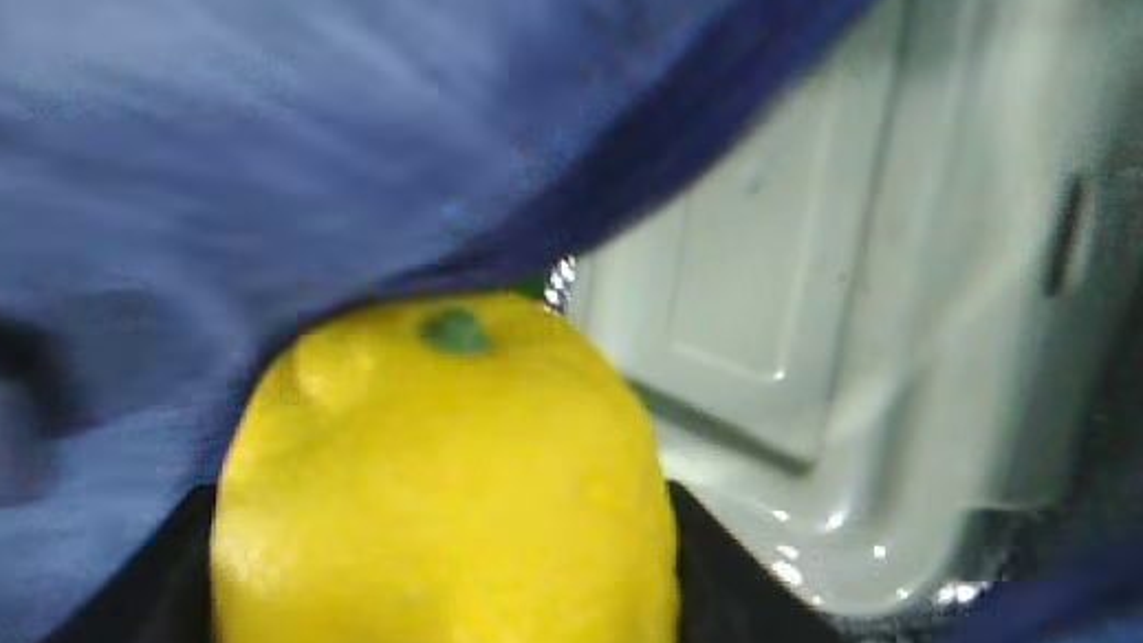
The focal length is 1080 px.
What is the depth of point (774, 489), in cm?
27.3
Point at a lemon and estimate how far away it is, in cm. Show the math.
Location: (445, 600)
Endpoints: (215, 600), (675, 594)
Size in pixels = sqrt((675 - 215)**2 + (600 - 594)**2) = 460 px
Real size ~ 4.2 cm
Depth = focal length * real size / size in pixels = 1080 * 4.2 / 460 = 9.9 cm
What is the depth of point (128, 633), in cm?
8.8
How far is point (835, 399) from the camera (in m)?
0.255
